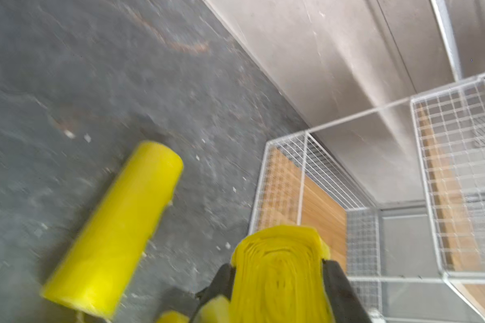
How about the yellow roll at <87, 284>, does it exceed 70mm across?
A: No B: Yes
A
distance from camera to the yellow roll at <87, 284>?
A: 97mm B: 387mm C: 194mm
C
